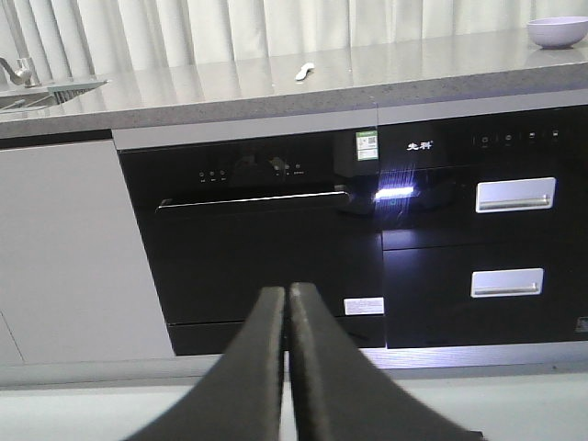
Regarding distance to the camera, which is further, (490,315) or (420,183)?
(490,315)

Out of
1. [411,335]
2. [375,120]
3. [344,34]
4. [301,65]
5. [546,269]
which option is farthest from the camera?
[344,34]

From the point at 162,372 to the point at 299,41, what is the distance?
1139mm

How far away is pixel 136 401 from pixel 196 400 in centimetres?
146.0

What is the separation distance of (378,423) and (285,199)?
3.236ft

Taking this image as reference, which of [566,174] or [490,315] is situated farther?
[490,315]

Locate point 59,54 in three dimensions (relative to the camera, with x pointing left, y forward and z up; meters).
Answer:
(0.778, 1.622, 0.518)

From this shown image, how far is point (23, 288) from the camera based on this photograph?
122.2cm

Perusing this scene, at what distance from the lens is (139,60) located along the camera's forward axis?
1.625m

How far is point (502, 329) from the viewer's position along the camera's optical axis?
117.8 centimetres

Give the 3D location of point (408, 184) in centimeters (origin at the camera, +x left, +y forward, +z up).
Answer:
(-28.5, 103.3, 4.1)

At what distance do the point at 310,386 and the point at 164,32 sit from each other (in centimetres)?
163.5

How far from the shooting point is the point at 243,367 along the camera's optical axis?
3.17 inches

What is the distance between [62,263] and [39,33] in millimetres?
890

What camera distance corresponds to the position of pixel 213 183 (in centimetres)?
106.3

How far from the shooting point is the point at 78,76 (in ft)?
5.399

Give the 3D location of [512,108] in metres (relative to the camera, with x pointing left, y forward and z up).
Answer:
(-0.470, 0.944, 0.191)

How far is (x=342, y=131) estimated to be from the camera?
99.2cm

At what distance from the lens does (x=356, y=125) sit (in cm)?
98.2

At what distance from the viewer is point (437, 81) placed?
0.917 meters

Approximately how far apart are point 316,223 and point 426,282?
32.0cm

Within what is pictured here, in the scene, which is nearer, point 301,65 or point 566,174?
point 566,174

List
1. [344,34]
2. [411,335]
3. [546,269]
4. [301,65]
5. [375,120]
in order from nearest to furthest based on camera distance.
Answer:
[375,120]
[546,269]
[411,335]
[301,65]
[344,34]
